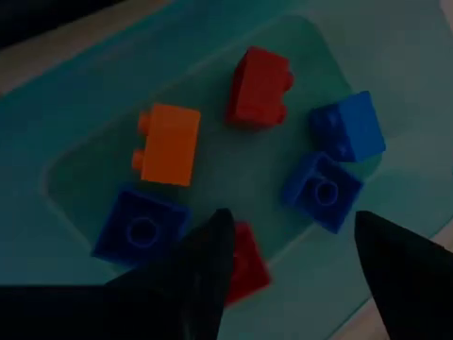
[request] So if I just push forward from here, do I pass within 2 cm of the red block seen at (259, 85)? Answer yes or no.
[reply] No.
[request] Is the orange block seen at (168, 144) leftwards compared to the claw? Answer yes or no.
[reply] Yes.
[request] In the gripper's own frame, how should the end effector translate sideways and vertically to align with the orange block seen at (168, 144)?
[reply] It's 5.2 cm left and 2.4 cm up in the gripper's frame.
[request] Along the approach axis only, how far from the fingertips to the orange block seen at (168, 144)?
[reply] Approx. 2.3 cm.
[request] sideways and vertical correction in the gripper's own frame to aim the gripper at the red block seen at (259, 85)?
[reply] To line the gripper up with the red block seen at (259, 85) in its own frame, it should move 1.6 cm left and 4.6 cm up.
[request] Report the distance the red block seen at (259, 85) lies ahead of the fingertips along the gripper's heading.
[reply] About 4.2 cm, forward only.
